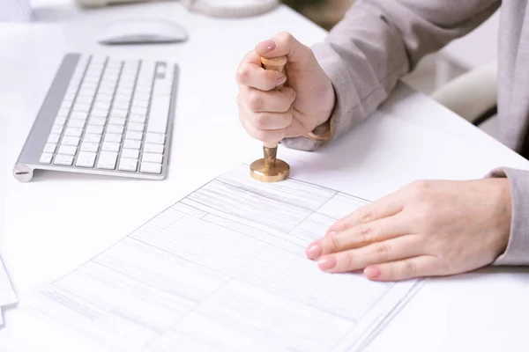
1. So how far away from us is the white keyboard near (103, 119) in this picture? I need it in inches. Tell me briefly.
The depth of the white keyboard near (103, 119) is 36.2 inches.
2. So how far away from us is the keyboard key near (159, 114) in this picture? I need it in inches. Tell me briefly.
The depth of the keyboard key near (159, 114) is 37.1 inches.
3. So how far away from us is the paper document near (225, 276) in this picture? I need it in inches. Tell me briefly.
The depth of the paper document near (225, 276) is 28.8 inches.
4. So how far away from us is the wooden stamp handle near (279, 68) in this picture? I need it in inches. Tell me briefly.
The depth of the wooden stamp handle near (279, 68) is 32.3 inches.
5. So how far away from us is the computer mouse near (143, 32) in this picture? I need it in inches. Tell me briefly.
The depth of the computer mouse near (143, 32) is 44.4 inches.
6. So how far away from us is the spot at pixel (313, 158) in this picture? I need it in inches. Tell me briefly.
The depth of the spot at pixel (313, 158) is 34.9 inches.
